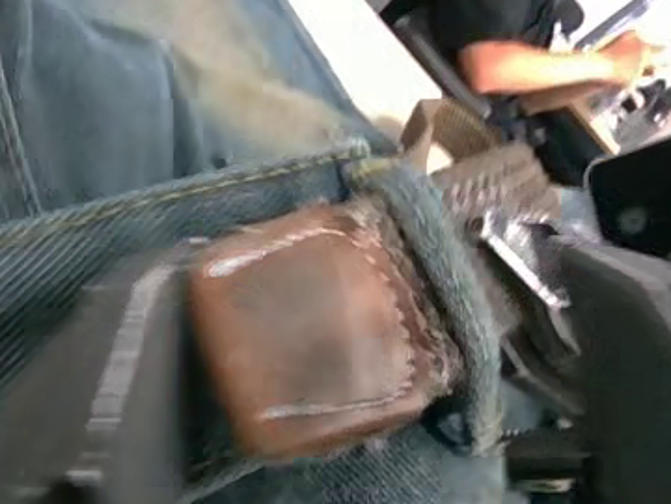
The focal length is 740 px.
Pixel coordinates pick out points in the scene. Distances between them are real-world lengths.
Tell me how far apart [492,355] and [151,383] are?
53 millimetres

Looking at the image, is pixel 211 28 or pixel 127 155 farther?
pixel 211 28

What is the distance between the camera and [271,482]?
110 mm

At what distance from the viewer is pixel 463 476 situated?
12.4cm

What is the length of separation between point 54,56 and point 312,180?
0.372 ft

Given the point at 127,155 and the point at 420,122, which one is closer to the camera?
the point at 127,155

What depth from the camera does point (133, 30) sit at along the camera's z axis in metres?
0.247

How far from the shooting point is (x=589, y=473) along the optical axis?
0.558ft

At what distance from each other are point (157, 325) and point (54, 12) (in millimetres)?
163

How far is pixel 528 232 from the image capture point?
0.130 m

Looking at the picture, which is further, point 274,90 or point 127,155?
point 274,90

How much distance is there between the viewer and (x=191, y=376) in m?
0.093

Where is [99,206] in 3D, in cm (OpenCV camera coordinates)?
(-3.6, -0.7, 11.0)

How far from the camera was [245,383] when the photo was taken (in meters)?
0.089

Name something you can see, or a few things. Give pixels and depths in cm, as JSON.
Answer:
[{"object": "belt", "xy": [314, 348], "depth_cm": 9.3}]

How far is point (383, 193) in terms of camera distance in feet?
0.385

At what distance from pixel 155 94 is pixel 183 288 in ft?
0.498

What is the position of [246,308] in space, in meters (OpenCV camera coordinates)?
(-0.011, 0.007, 0.091)
